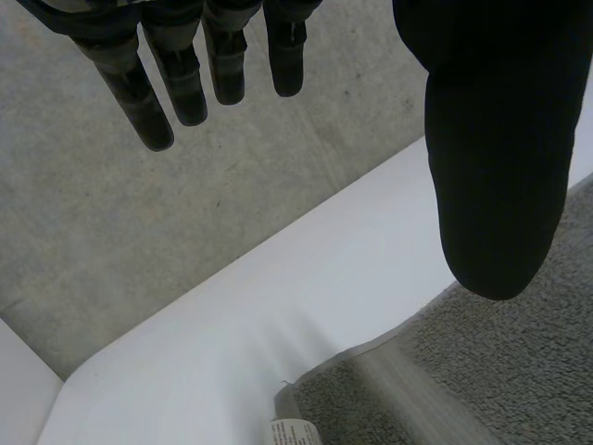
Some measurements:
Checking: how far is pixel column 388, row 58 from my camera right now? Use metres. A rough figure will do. 0.69 m
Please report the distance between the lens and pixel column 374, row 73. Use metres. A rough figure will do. 0.69 m
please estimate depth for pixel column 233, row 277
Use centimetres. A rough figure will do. 58 cm
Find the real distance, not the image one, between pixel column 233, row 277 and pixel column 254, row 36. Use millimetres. 398 mm
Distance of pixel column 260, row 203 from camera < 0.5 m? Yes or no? no
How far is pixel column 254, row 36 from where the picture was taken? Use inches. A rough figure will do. 24 in
